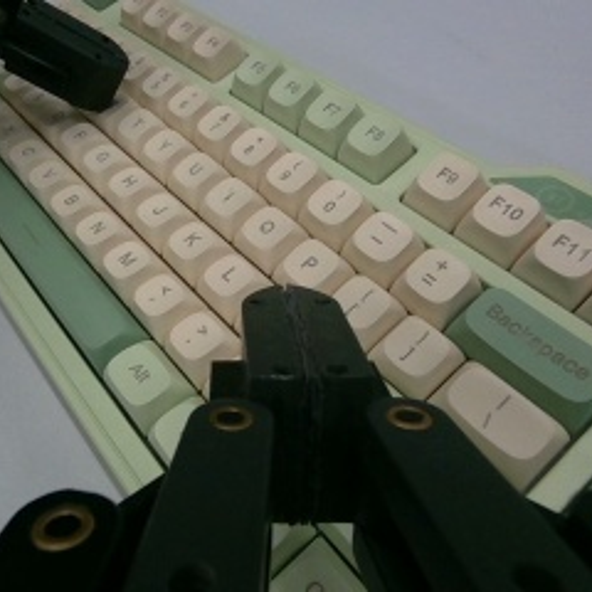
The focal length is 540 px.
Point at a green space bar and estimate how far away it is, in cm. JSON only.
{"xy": [99, 324], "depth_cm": 15.7}
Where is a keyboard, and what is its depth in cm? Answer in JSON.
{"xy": [546, 314], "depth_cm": 13.4}
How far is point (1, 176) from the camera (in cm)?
20.3
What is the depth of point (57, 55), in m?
0.187
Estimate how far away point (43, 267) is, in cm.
17.4
